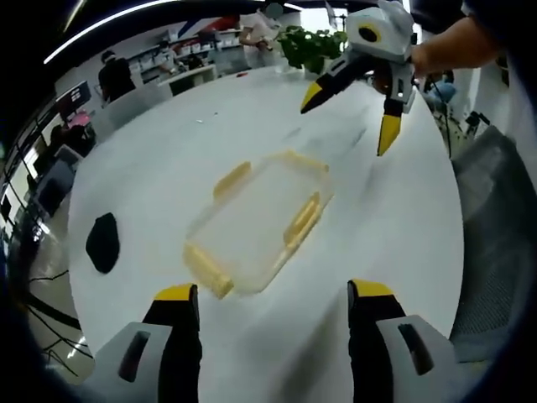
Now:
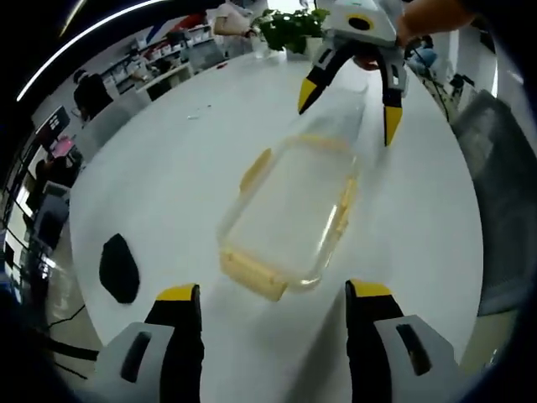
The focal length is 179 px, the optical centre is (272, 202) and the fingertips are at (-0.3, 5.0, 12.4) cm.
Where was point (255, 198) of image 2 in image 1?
[227, 206]
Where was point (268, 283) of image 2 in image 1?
[216, 280]
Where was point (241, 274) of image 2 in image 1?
[197, 268]
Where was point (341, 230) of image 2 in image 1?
[293, 246]
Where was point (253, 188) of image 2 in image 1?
[227, 197]
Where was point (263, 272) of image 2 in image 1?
[213, 269]
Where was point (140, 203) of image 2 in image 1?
[136, 190]
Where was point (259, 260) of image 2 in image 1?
[212, 258]
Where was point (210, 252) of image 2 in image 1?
[179, 245]
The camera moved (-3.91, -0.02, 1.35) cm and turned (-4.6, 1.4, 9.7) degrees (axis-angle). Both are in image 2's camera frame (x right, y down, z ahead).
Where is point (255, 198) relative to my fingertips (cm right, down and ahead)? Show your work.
In image 1: (227, 206)
Lens distortion: small
With the camera's turn undone = (227, 206) rotated by (4.6, -1.4, -9.7) degrees = (222, 200)
Shift in x = 222 − 255 = -33 px
Pixels from centre = 222 − 272 = -50 px
Depth = (focal length × move right − pixels from centre × move ahead) / shift = (179 × (-3.91) − (-50) × 1.35) / (-33) = (-699.89 − (-67.5)) / (-33) = -632.39 / (-33) = 19.2 cm
Right of the camera = (x − centre x) × depth / focal length = (255 − 272) × 19.2 / 179 = -1.8 cm
Down from the camera = (y − centre y) × depth / focal length = (198 − 202) × 19.2 / 179 = -0.4 cm
Offset = (right, down, depth) − fingertips = (-1.8, -0.4, 19.2) − (-0.3, 5.0, 12.4) = (-1.5, -5.4, 6.8) cm
Between the fingers? no
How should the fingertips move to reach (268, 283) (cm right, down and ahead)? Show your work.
In image 1: (216, 280)
Lens distortion: too large to triangulate
Depth by eye ≈ 13.4 cm
Right of the camera ≈ -0.3 cm
Down from the camera ≈ 6.5 cm
Offset = (right, down, depth) − fingertips = (-0.3, 6.5, 13.4) − (-0.3, 5.0, 12.4) = (0.0, 1.5, 1.0) cm
Between the fingers? maybe
